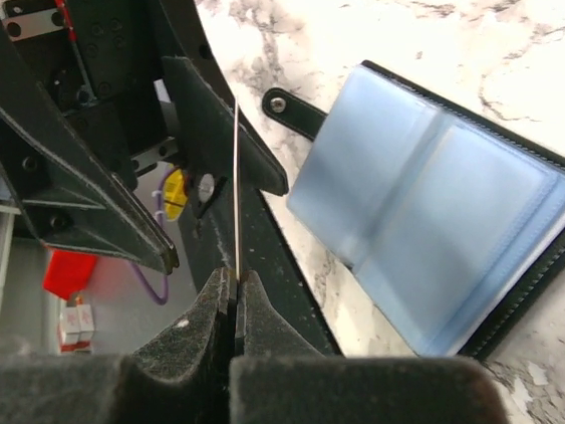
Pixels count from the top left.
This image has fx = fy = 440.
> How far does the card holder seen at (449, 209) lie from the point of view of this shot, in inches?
The depth of the card holder seen at (449, 209) is 7.6 in.
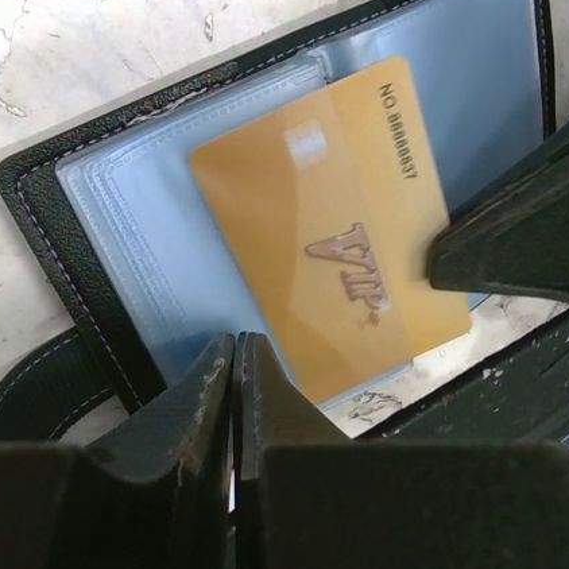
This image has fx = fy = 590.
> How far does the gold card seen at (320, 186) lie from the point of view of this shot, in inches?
The depth of the gold card seen at (320, 186) is 5.7 in.
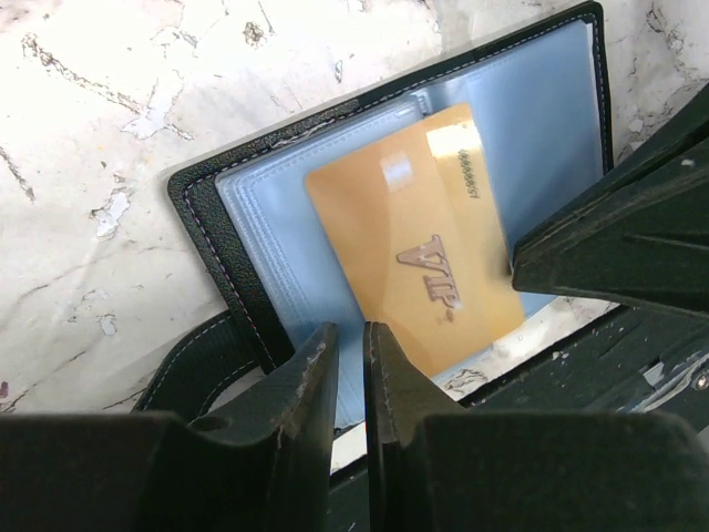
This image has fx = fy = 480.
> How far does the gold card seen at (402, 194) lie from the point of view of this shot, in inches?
The depth of the gold card seen at (402, 194) is 5.7 in.
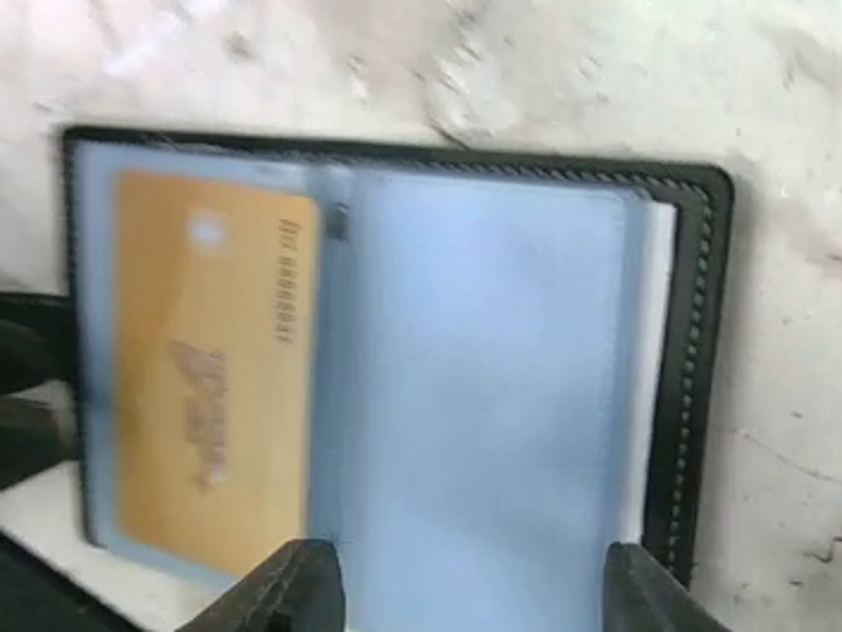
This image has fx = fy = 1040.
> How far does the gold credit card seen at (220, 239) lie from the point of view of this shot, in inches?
The depth of the gold credit card seen at (220, 239) is 8.4 in.
